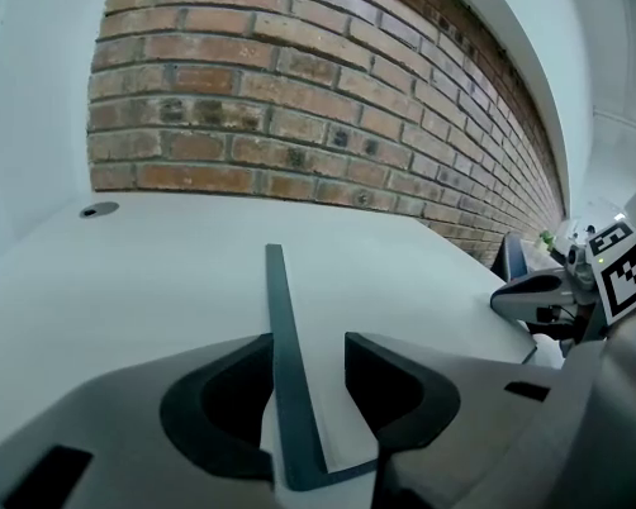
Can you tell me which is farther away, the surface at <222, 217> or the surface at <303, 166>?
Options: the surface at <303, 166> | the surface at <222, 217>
the surface at <303, 166>
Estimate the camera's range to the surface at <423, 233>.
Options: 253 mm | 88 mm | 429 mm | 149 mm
429 mm
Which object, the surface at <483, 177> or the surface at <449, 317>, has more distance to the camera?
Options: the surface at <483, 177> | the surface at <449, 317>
the surface at <483, 177>
